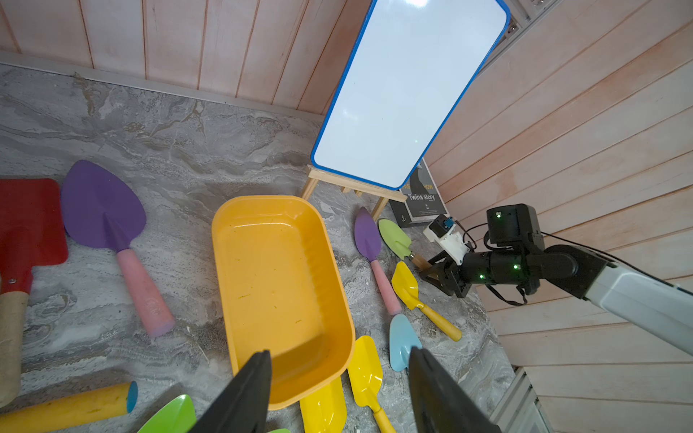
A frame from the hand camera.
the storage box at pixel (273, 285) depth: 36.6 cm
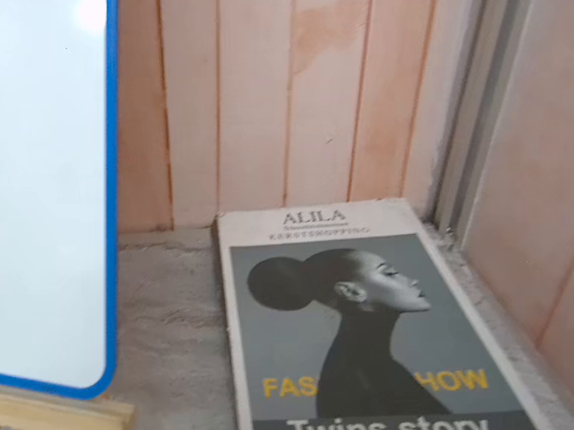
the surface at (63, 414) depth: 24.2 cm
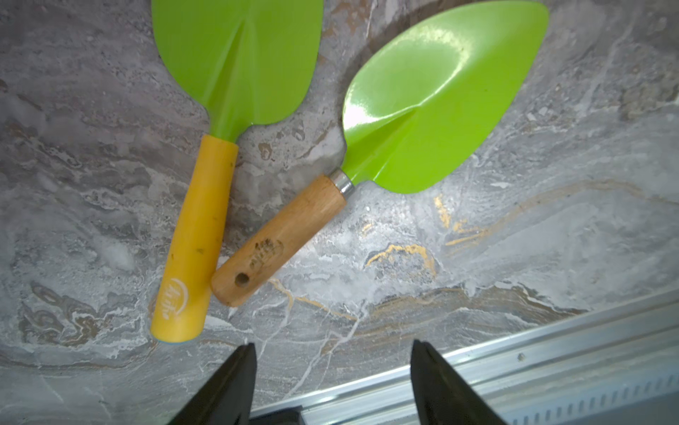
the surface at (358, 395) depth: 20.1 cm
